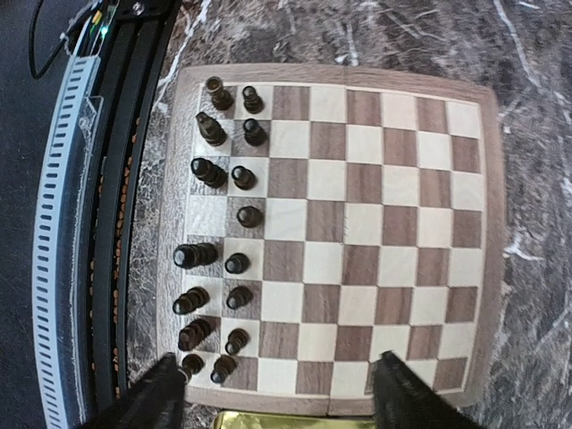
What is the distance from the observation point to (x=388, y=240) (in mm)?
218

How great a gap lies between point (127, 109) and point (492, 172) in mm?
337

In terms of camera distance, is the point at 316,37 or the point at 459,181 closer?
the point at 459,181

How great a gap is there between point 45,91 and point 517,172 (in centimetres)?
52.6

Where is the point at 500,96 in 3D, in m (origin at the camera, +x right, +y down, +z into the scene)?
(0.239, -0.127, 0.252)

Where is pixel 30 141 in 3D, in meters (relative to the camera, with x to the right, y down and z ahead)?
(-0.279, -0.083, 0.262)

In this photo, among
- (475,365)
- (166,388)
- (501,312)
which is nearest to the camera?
(166,388)

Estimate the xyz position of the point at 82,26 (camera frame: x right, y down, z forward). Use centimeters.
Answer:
(-24.0, -23.2, 27.4)

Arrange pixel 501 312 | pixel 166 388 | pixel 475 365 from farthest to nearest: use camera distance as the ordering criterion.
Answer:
pixel 501 312 → pixel 475 365 → pixel 166 388

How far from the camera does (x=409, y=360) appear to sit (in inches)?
8.25

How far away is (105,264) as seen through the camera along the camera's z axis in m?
0.25

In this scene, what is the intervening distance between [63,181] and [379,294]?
0.31 m

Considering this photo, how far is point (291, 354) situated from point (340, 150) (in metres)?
0.16

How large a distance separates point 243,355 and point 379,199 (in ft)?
0.52

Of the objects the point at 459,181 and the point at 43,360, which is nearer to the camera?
the point at 459,181

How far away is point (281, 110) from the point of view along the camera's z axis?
23.0cm

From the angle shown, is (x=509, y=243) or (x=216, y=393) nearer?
(x=216, y=393)

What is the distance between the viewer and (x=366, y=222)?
0.22m

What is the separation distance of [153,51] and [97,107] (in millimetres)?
81

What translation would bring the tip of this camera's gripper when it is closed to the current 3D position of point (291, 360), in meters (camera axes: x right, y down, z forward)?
(0.010, 0.059, 0.123)

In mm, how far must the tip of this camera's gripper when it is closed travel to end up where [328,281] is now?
131

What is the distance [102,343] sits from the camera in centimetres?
24.8

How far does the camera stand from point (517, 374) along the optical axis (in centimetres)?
23.0

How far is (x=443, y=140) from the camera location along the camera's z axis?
0.718ft

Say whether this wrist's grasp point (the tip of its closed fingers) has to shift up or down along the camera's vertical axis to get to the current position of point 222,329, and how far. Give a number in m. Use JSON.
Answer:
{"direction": "down", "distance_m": 0.035}

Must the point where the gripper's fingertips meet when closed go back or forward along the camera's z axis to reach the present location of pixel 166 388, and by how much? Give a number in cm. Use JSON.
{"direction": "back", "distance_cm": 1.9}

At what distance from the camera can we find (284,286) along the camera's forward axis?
0.724 ft
